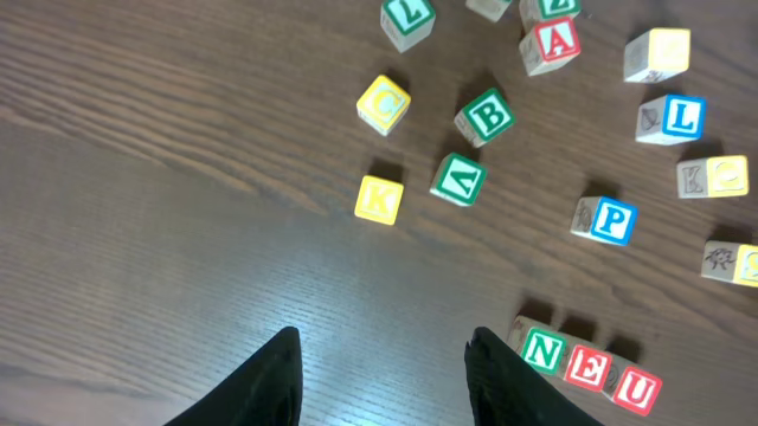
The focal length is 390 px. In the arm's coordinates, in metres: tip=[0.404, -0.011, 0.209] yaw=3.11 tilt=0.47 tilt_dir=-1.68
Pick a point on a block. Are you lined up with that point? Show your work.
Block: at (656, 55)
Going straight down, the gripper lands at: (369, 258)
Error right in the picture ≈ 0.210 m
Error up in the picture ≈ 0.157 m
Picture right, in the arm's axes = (cos(yaw), sin(yaw)) = (cos(3.11), sin(3.11)) = (-1.000, 0.032)
Picture up, in the arm's axes = (-sin(yaw), cos(yaw)) = (-0.032, -1.000)
Move = error right · picture right + error up · picture up = 0.210 · (-1.000, 0.032) + 0.157 · (-0.032, -1.000) = (-0.215, -0.150) m
Goal = tip + move = (0.404, -0.011) + (-0.215, -0.150) = (0.189, -0.161) m
Distance to move = √((-0.215)² + (-0.150)²) = 0.262 m
Lined up (within 0.02 m)? 0.262 ≥ 0.02, so no
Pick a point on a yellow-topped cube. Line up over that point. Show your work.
Yellow-topped cube: at (385, 99)
Going straight down, the gripper lands at: (369, 258)
Error right in the picture ≈ 0.010 m
Error up in the picture ≈ 0.118 m
Picture right, in the arm's axes = (cos(yaw), sin(yaw)) = (cos(3.11), sin(3.11)) = (-1.000, 0.032)
Picture up, in the arm's axes = (-sin(yaw), cos(yaw)) = (-0.032, -1.000)
Move = error right · picture right + error up · picture up = 0.010 · (-1.000, 0.032) + 0.118 · (-0.032, -1.000) = (-0.014, -0.118) m
Goal = tip + move = (0.404, -0.011) + (-0.014, -0.118) = (0.390, -0.129) m
Distance to move = √((-0.014)² + (-0.118)²) = 0.119 m
Lined up already (within 0.02 m)? 0.119 ≥ 0.02, so no
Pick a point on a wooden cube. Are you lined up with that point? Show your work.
Wooden cube: at (486, 117)
Going straight down, the gripper lands at: (369, 258)
Error right in the picture ≈ 0.084 m
Error up in the picture ≈ 0.108 m
Picture right, in the arm's axes = (cos(yaw), sin(yaw)) = (cos(3.11), sin(3.11)) = (-1.000, 0.032)
Picture up, in the arm's axes = (-sin(yaw), cos(yaw)) = (-0.032, -1.000)
Move = error right · picture right + error up · picture up = 0.084 · (-1.000, 0.032) + 0.108 · (-0.032, -1.000) = (-0.087, -0.105) m
Goal = tip + move = (0.404, -0.011) + (-0.087, -0.105) = (0.317, -0.116) m
Distance to move = √((-0.087)² + (-0.105)²) = 0.136 m
Lined up (within 0.02 m)? 0.136 ≥ 0.02, so no
